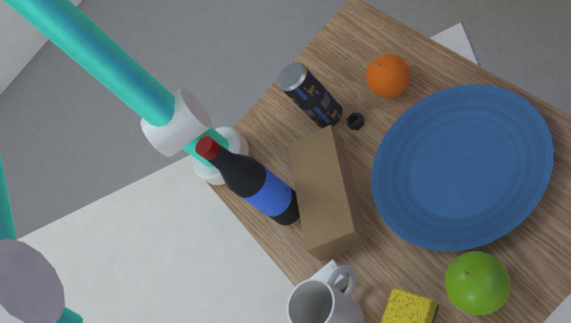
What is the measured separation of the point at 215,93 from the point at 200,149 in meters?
1.484

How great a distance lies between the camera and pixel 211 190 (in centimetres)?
118.8

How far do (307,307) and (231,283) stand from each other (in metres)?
0.191

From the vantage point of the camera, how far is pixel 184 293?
1.110 m

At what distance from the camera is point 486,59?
1.807 metres

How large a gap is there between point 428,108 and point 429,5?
3.664 feet

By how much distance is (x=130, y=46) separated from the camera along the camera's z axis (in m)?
2.806

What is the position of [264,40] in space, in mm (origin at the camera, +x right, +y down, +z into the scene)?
(-77, -444, 2351)

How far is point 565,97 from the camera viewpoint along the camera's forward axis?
163.0cm

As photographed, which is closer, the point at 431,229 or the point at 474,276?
the point at 474,276

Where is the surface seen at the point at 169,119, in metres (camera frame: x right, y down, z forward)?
(-0.190, -0.069, 1.051)

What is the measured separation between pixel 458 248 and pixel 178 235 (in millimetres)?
533

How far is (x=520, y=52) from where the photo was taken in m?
1.759

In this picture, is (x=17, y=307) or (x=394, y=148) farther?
(x=394, y=148)

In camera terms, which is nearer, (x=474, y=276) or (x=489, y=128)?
(x=474, y=276)

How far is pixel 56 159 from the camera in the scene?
272.0cm

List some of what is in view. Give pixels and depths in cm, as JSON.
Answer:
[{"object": "bottle", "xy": [252, 182], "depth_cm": 94.9}, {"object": "plate", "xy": [462, 167], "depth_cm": 93.1}, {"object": "mug", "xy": [319, 301], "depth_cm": 93.2}, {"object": "nut", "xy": [353, 119], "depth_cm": 107.6}]

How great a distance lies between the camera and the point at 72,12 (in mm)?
919
